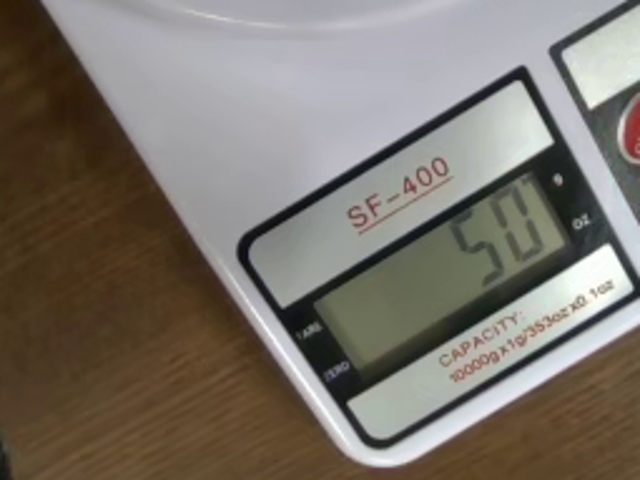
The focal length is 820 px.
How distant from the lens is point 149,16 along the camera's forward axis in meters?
0.155

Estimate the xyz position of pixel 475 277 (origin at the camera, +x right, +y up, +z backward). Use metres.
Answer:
(0.033, -0.008, -0.168)

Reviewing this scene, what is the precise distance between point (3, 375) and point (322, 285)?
0.081m

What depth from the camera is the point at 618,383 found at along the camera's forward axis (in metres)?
0.188

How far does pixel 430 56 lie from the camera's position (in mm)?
156

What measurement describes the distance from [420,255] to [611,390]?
0.062 metres

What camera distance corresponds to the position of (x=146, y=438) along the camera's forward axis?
0.197 meters

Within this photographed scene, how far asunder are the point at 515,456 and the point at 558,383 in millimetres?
20

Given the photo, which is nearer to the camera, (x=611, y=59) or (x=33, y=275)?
(x=611, y=59)

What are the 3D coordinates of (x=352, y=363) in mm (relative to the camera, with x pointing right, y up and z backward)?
(7, -25, -172)

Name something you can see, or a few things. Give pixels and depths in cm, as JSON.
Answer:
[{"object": "scale", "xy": [458, 139], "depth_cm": 16.0}]

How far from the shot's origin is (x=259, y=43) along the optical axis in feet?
0.513

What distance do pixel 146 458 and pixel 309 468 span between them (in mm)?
38

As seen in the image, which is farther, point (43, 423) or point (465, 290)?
point (43, 423)

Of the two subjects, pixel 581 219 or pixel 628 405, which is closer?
pixel 581 219

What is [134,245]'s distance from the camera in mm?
190

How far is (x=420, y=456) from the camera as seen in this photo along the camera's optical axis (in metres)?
0.194

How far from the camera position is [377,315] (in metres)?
0.169
